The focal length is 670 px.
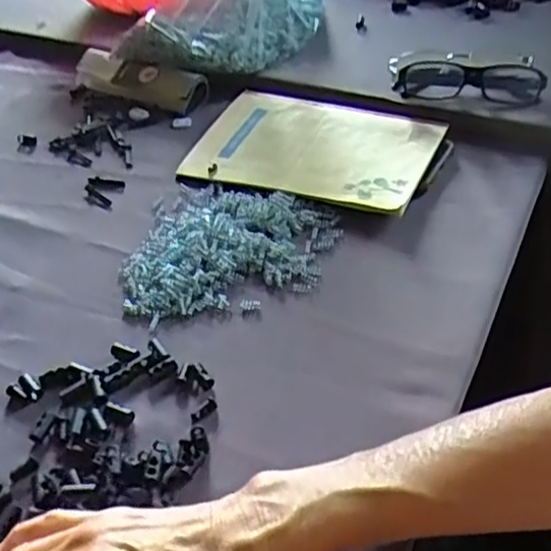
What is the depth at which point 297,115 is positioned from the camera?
2.142ft

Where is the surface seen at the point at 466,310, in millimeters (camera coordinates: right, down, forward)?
(130, 24, 460)

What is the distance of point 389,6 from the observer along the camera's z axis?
2.651 feet

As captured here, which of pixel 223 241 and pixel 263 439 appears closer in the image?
pixel 263 439

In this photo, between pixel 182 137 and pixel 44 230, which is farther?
pixel 182 137

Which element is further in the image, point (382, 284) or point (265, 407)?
point (382, 284)

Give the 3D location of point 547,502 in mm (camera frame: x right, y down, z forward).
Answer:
(126, 106, 311)

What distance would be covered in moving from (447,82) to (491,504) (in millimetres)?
437

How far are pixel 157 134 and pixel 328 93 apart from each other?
0.17 metres

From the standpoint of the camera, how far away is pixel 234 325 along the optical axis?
466 millimetres

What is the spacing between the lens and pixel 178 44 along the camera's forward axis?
696mm

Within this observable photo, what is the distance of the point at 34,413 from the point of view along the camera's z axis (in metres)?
0.41

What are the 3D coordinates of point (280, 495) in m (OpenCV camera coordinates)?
(0.002, 0.102, 0.309)

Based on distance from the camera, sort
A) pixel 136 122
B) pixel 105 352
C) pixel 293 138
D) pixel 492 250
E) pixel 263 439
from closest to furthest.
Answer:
pixel 263 439
pixel 105 352
pixel 492 250
pixel 293 138
pixel 136 122

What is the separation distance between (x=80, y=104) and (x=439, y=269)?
0.45 meters

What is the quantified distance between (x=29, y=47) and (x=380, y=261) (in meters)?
0.59

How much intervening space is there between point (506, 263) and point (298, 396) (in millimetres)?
186

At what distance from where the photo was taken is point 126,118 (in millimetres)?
690

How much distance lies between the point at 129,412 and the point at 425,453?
18.2 centimetres

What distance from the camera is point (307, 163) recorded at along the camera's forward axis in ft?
1.91

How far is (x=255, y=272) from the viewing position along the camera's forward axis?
1.623ft

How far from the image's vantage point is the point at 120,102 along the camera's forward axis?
71.2cm

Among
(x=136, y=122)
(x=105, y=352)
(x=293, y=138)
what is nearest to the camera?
(x=105, y=352)
